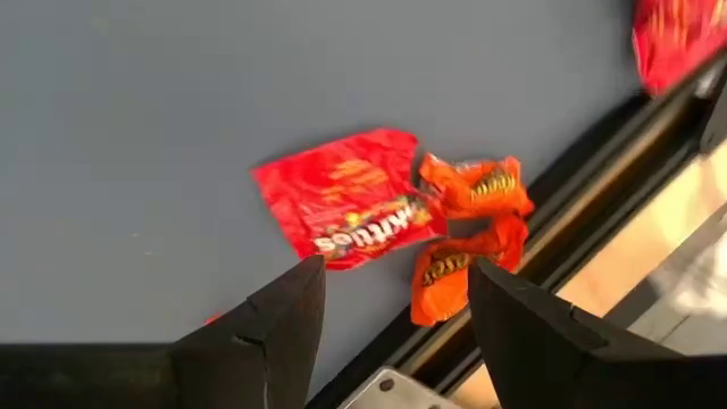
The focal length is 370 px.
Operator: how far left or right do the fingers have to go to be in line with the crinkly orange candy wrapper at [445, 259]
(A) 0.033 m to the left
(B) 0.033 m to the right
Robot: B
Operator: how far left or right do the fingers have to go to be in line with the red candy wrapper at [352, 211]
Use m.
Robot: 0.017 m to the left.
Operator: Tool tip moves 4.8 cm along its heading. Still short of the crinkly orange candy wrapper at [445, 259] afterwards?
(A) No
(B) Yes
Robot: B
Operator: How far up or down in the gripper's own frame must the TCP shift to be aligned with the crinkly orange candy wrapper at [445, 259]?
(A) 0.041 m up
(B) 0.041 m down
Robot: B
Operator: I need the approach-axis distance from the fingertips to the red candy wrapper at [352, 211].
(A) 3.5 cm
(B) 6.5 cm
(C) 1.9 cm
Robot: B
